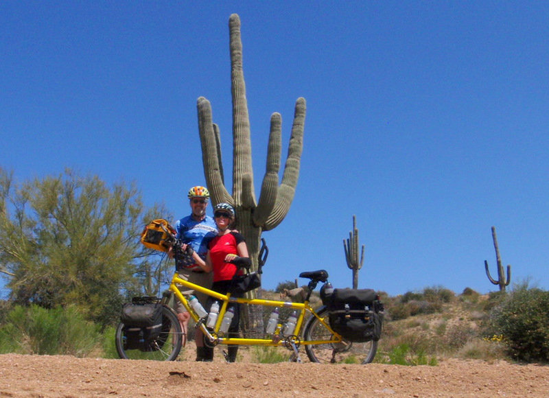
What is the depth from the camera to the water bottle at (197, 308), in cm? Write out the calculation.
Edges: (189, 296), (205, 317)
Actual size parallel to the image plane ~ 27.8 cm
Size in pixels = sqrt((205 - 189)**2 + (317 - 296)**2) = 26 px
Focal length ~ 600 px
Distance = focal length * actual size / size in pixels = 600 * 27.8 / 26 = 641.5 cm
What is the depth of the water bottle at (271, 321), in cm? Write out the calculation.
Edges: (277, 308), (269, 335)
Actual size parallel to the image plane ~ 29.5 cm
Size in pixels = sqrt((277 - 269)**2 + (335 - 308)**2) = 28 px
Distance = focal length * actual size / size in pixels = 600 * 29.5 / 28 = 632.1 cm
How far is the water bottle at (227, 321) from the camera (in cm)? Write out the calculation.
Edges: (232, 306), (222, 333)
Actual size parallel to the image plane ~ 29.2 cm
Size in pixels = sqrt((232 - 222)**2 + (333 - 306)**2) = 29 px
Distance = focal length * actual size / size in pixels = 600 * 29.2 / 29 = 604.1 cm
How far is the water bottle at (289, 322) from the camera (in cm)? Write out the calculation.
Edges: (295, 310), (286, 336)
Actual size parallel to the image plane ~ 28.4 cm
Size in pixels = sqrt((295 - 286)**2 + (336 - 310)**2) = 28 px
Distance = focal length * actual size / size in pixels = 600 * 28.4 / 28 = 608.6 cm
